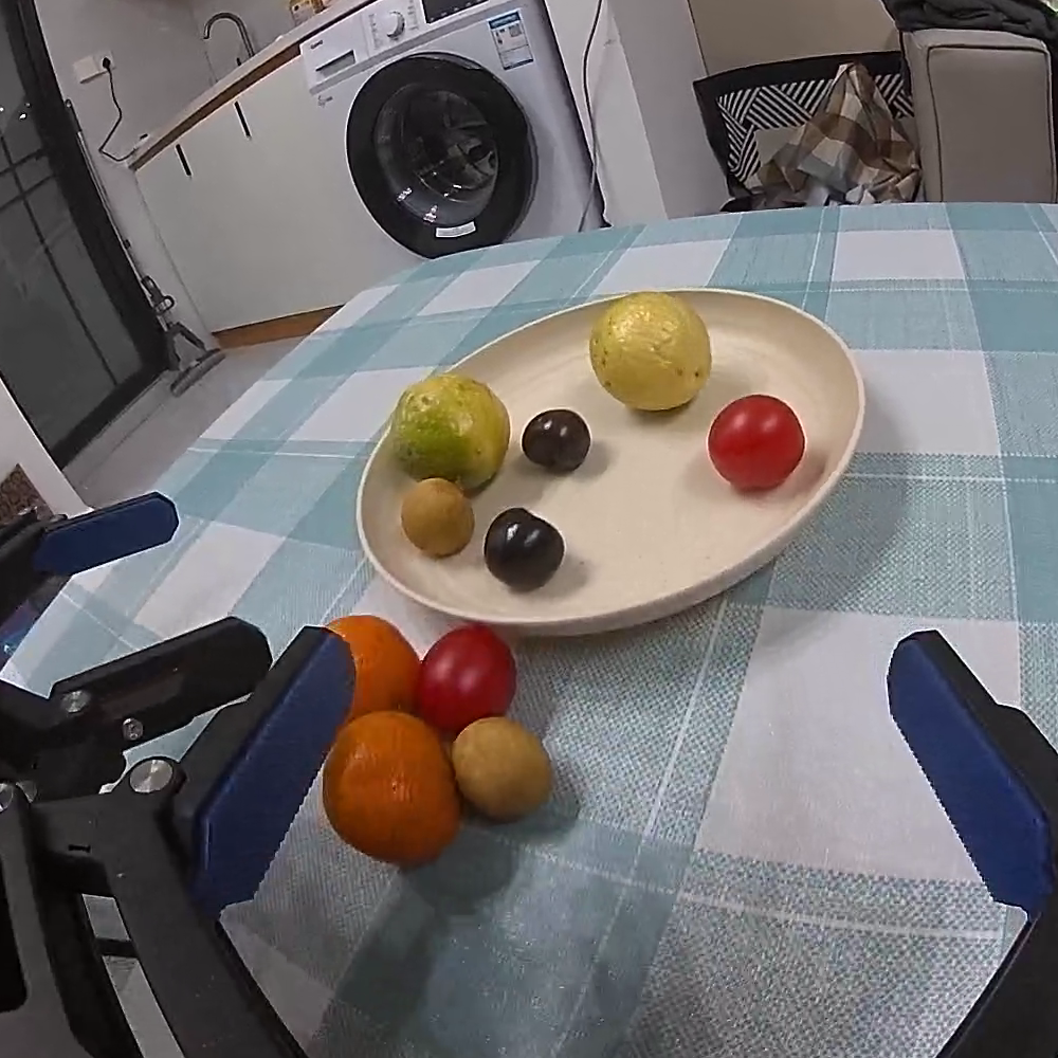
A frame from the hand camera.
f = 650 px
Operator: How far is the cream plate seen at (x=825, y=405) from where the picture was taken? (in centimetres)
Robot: 23.4 cm
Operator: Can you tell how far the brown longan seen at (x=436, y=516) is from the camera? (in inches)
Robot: 8.7 in
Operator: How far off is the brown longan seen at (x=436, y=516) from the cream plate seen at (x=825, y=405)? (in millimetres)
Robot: 148 mm
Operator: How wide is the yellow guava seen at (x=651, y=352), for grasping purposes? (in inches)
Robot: 1.9 in
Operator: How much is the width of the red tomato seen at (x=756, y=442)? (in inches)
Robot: 1.2 in
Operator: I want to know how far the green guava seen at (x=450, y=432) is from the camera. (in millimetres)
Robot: 233 mm
